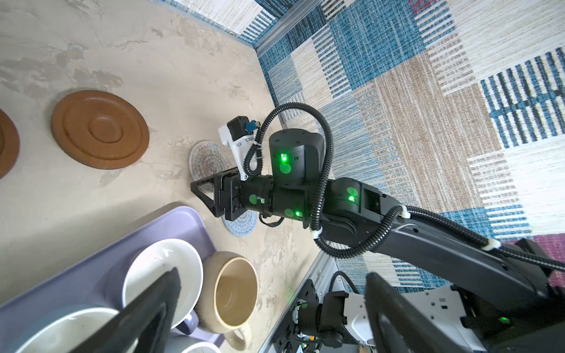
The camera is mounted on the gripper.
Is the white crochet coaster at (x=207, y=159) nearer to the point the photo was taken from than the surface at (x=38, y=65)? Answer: nope
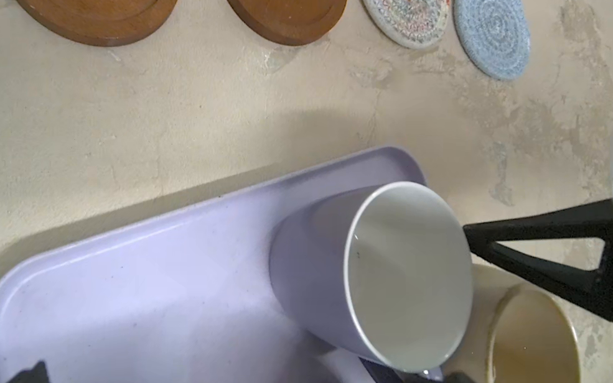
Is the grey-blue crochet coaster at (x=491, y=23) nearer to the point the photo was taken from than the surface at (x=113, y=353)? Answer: nope
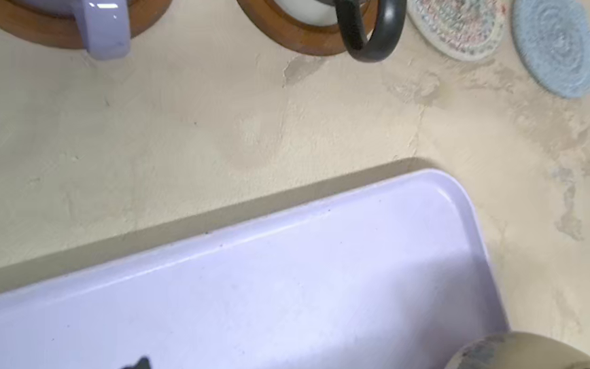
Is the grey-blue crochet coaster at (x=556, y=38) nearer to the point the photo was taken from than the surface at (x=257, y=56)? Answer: nope
